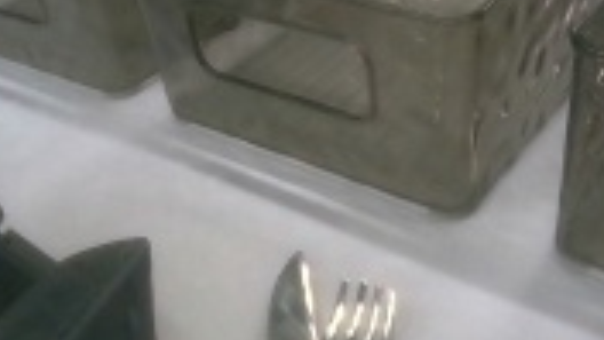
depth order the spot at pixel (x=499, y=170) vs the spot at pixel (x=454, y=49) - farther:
spot at pixel (x=499, y=170)
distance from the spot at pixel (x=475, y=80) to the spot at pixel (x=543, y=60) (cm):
5
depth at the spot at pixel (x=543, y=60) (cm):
27
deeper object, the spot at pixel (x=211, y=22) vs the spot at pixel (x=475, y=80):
spot at pixel (x=211, y=22)
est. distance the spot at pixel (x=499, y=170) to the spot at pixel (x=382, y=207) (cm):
4
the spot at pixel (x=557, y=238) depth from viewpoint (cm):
24
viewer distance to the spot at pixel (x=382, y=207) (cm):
27
